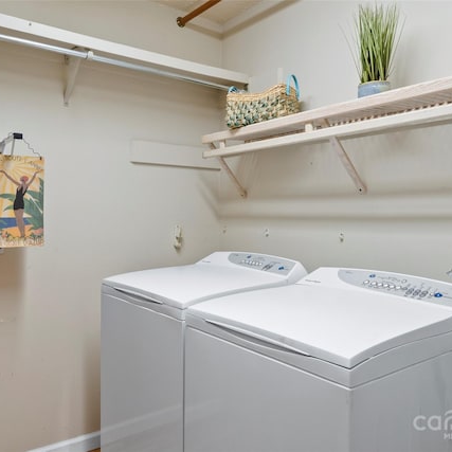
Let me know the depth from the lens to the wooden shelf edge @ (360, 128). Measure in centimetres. 181 cm.
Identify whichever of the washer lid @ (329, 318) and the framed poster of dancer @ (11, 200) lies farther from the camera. The framed poster of dancer.
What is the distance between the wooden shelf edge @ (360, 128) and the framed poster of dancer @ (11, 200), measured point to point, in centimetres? 133 cm.
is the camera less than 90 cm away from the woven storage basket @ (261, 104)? Nope.
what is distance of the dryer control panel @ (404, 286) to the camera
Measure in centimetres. 171 cm.
